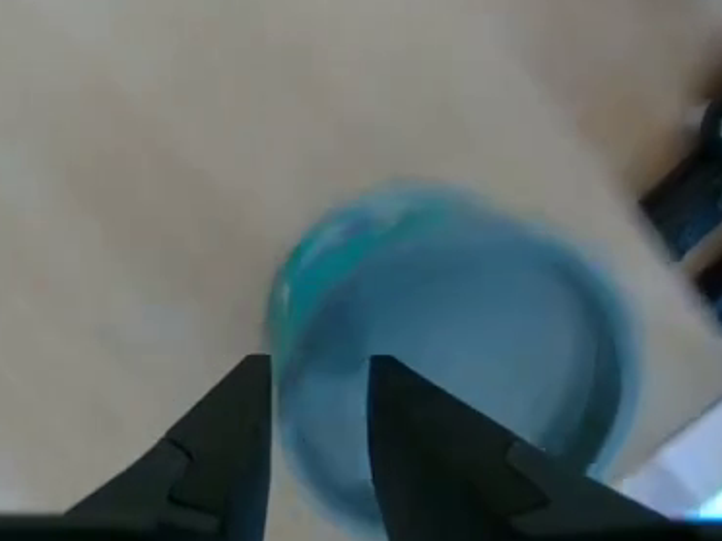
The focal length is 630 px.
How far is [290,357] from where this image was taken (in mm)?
128

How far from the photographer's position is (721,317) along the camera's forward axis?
32.4 cm

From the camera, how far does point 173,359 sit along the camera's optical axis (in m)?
0.133

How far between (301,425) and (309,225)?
0.042 metres

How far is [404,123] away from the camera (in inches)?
5.04

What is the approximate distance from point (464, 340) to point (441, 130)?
45mm

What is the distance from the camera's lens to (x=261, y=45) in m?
0.116

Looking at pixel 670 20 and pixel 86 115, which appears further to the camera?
pixel 670 20

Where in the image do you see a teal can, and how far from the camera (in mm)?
(470,361), 142 mm

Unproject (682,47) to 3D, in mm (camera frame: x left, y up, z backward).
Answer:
(-139, 98, -299)

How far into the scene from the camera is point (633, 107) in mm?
303

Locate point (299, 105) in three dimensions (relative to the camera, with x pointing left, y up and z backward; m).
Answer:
(0.012, 0.032, -0.122)

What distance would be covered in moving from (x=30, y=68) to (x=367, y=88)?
0.209 ft

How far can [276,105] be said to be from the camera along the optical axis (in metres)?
0.121

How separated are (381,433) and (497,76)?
0.075 m

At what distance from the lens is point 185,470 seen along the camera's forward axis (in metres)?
0.061

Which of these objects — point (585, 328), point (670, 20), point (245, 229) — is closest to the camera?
point (245, 229)

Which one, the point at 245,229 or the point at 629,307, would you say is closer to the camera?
the point at 245,229
